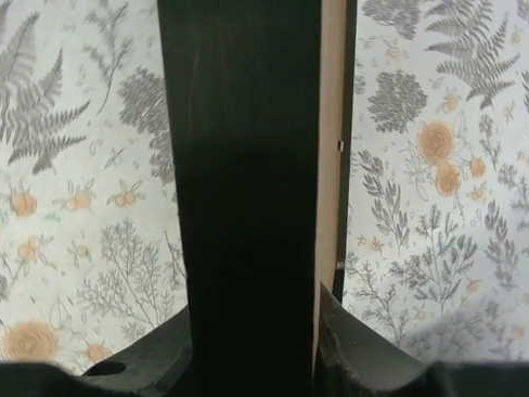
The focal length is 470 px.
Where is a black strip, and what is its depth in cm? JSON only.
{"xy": [237, 2], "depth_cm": 6.1}
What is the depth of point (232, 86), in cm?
6.6
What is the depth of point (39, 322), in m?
0.381
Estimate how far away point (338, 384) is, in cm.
6.6
